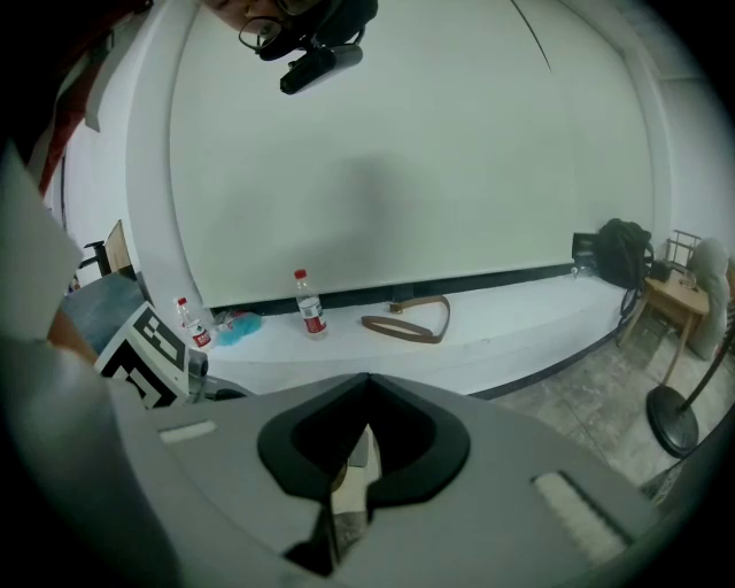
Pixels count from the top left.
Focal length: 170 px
Question: Along the viewing direction, how far away is the white raised ledge @ (518, 323)? No need to be exact. Tell me briefly.
Answer: It's 18 inches away.

Question: The brown strap @ (405, 327): less than 10 inches from camera? Answer yes or no.
Answer: no

Question: What is the distance between the camera and the blue cloth @ (238, 327)? No need to be exact. Tell me briefly.
Answer: Roughly 24 inches from the viewpoint.

Question: Checking: how far is the point at (512, 391) from my camera right now? No need to be exact. Tell me briefly.
Answer: Estimated at 23 inches.

Question: How much deeper does the point at (215, 287) sit in the image than the point at (304, 289)? No need to be exact. Tell me briefly.
Answer: Looks like 4 inches.

Question: How much extra distance from the camera does the point at (472, 289) have compared with the point at (308, 191)? No need to be exact. Tell me briefly.
Answer: Depth difference is 9 inches.

Question: How far is the point at (285, 147) from me, looking through this camera? No need to be exact. Tell me briefly.
Answer: The camera is 16 inches from the point at (285, 147).

Question: Compute the depth of the point at (497, 338) in camera coordinates. No need to be exact. Tell me briefly.
Answer: 17 inches, roughly.

